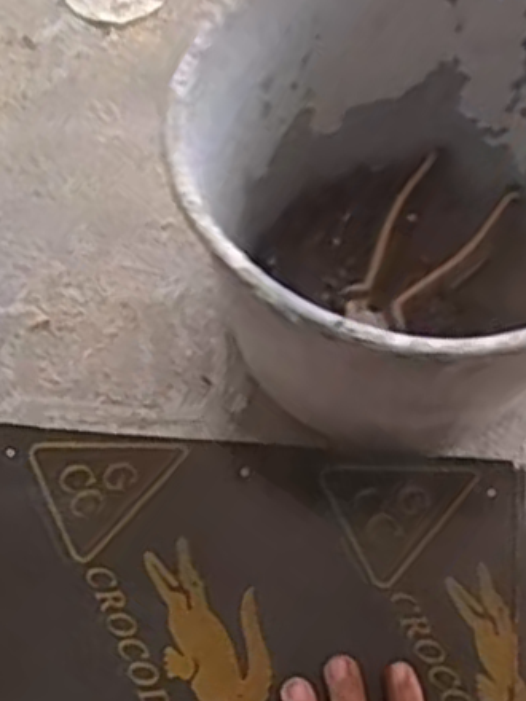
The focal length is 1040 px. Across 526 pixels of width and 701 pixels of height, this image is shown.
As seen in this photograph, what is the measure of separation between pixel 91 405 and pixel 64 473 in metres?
0.102

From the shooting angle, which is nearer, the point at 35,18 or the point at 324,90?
the point at 324,90

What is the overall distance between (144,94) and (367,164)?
0.198m

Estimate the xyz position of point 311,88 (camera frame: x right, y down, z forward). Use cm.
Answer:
(3.1, -16.4, 68.7)

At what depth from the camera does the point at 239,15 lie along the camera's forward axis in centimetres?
60.9

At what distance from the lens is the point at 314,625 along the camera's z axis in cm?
56.3

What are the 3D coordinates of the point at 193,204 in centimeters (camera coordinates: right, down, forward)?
(-3.5, -7.2, 53.7)

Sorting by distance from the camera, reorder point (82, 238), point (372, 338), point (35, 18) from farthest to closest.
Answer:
point (35, 18), point (82, 238), point (372, 338)

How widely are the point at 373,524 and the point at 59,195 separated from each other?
1.172 ft

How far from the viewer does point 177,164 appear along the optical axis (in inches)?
21.61

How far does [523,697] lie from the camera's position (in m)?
0.543

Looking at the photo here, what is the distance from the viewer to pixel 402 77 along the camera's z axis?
0.706 metres

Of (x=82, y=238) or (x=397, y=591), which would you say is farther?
(x=82, y=238)

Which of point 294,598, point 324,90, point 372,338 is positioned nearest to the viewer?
point 372,338

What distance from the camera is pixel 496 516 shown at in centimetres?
59.1

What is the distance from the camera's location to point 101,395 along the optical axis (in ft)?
2.313

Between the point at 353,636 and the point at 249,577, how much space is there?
0.218 feet

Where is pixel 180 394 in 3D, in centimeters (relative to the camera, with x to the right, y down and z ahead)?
(-5.5, 3.0, 70.3)

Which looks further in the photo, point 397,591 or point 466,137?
point 466,137

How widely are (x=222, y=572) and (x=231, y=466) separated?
6.4cm

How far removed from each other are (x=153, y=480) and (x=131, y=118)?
33.1cm

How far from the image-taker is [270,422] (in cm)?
69.0

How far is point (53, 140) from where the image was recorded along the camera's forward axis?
0.807 metres
